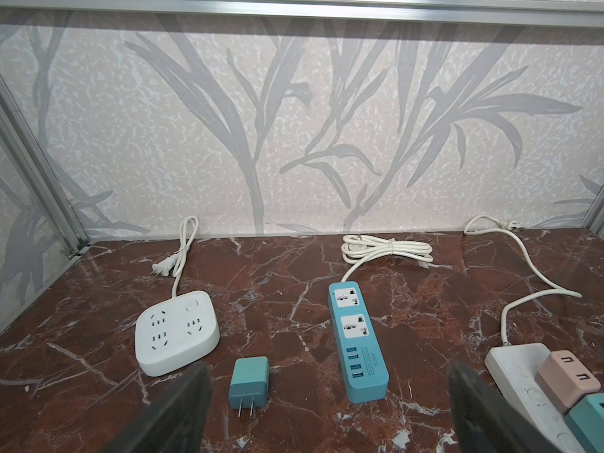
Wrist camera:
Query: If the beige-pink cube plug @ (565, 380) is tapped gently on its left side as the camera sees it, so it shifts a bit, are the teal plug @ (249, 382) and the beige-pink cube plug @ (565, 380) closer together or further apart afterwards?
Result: Further apart.
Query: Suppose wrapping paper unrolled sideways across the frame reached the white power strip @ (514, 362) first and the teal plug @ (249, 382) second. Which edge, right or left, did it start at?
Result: Right.
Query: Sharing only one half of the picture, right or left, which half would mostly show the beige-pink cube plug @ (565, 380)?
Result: Right.
